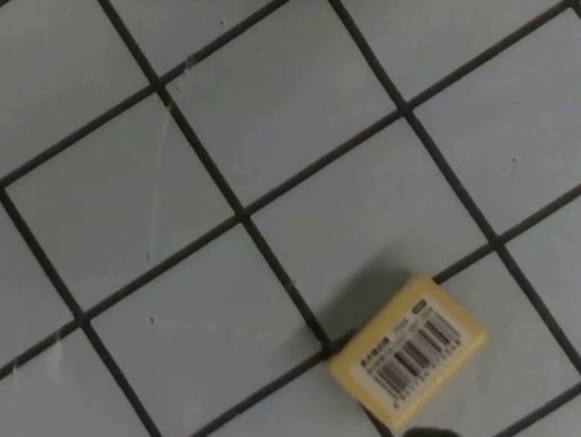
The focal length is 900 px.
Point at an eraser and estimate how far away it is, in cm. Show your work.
Location: (422, 337)
Edges: (359, 401), (455, 303)
Apparent span = √((455 − 359)² + (401 − 303)²) = 137 px
Physical span ≈ 4.1 cm
Depth = focal length × physical span / apparent span = 900 × 4.1 / 137 = 26.9 cm
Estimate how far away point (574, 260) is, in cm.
27.6
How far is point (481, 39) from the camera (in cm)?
28.1
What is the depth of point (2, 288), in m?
0.292
